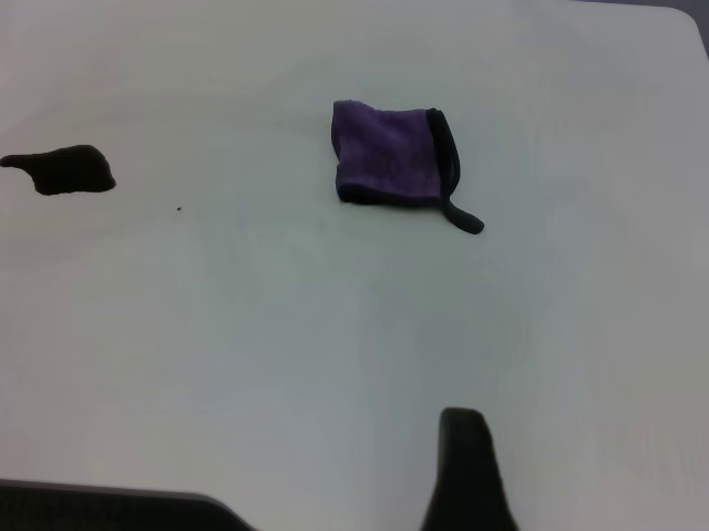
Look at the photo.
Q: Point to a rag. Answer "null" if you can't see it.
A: [387, 153]
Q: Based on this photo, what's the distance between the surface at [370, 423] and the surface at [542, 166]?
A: Just about 0.295 meters.
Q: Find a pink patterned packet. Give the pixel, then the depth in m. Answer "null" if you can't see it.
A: null
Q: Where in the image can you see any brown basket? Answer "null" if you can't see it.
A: null
